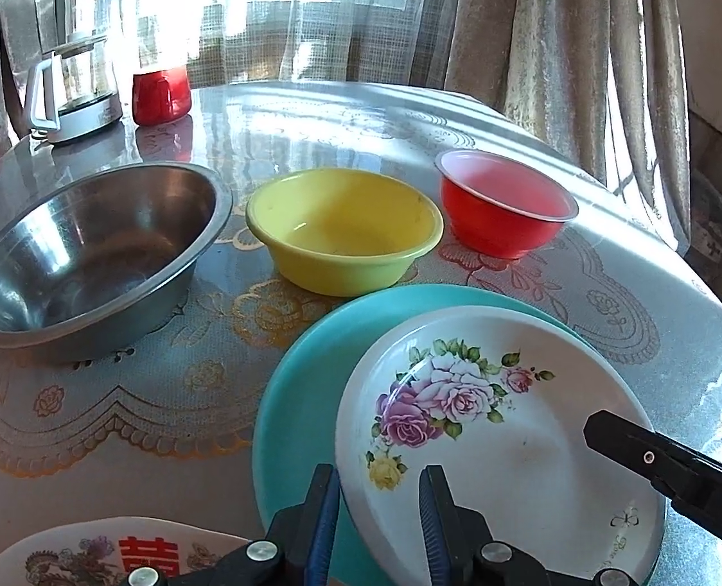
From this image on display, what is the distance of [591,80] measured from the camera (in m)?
0.755

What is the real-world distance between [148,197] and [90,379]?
13.0 centimetres

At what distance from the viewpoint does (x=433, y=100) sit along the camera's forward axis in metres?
0.699

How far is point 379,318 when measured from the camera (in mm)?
205

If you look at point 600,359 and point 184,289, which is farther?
point 184,289

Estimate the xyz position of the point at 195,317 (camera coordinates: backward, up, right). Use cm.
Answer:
(-20.9, -1.1, -9.3)

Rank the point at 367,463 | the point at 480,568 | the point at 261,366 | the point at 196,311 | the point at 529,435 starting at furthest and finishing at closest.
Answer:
the point at 196,311
the point at 261,366
the point at 529,435
the point at 367,463
the point at 480,568

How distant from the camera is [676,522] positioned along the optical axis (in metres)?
0.134

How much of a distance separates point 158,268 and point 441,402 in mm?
190

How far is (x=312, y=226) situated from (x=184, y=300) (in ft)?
0.330

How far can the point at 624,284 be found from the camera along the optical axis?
29.9 cm

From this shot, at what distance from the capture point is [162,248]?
0.242 m

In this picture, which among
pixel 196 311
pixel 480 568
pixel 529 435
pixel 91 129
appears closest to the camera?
pixel 480 568

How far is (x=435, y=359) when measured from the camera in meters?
0.178

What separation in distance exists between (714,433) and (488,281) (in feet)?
0.677

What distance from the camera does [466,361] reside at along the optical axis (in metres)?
0.184

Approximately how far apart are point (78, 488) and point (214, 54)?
3.502 ft

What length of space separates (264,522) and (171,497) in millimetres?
46

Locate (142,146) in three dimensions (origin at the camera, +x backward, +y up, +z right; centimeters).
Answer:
(-41.7, 19.5, -26.8)

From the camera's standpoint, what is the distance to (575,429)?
16.6cm

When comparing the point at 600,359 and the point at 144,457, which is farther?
the point at 600,359

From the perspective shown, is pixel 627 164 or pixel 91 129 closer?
pixel 91 129

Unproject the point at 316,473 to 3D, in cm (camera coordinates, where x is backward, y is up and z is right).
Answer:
(-10.5, -5.2, -1.3)
